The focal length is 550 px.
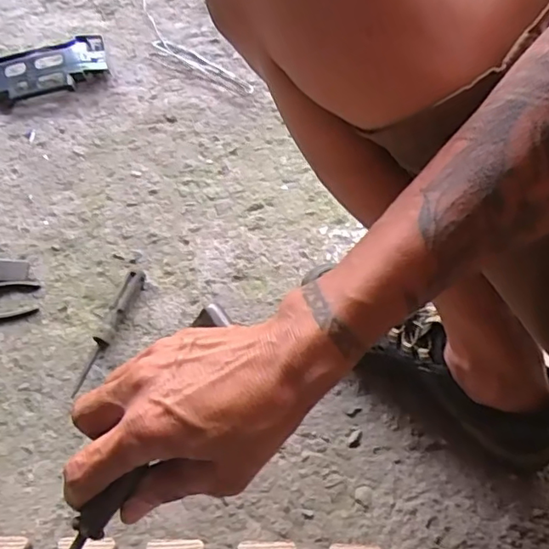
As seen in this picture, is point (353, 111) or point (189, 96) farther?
point (189, 96)

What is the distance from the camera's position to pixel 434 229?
262 millimetres

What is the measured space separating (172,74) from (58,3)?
260mm

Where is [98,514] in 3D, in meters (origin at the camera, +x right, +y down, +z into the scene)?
(-0.093, 0.127, 0.287)

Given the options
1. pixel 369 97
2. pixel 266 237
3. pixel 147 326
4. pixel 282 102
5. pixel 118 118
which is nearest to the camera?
pixel 369 97

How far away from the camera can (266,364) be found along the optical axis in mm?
273

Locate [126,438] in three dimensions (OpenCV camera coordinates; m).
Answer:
(-0.072, 0.080, 0.265)

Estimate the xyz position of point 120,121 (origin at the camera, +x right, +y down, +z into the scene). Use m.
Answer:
(-0.208, -0.205, 0.742)

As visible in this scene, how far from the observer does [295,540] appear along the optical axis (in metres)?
0.49

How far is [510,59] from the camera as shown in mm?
284

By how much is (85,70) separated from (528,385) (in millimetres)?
667

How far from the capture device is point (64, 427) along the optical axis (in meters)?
0.54

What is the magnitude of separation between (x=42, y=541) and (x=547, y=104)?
0.52 meters

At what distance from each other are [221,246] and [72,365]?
212 millimetres

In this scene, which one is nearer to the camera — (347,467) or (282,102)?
(282,102)

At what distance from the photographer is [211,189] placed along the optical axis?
27.12 inches

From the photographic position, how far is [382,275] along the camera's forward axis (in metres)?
0.26

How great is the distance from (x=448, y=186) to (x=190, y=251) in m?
0.42

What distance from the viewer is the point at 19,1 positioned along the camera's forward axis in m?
0.87

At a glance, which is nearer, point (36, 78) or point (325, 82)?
point (325, 82)

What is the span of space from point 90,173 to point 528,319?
0.55 m

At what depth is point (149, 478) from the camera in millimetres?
290

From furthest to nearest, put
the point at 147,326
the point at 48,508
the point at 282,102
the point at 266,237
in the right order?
the point at 266,237
the point at 147,326
the point at 48,508
the point at 282,102
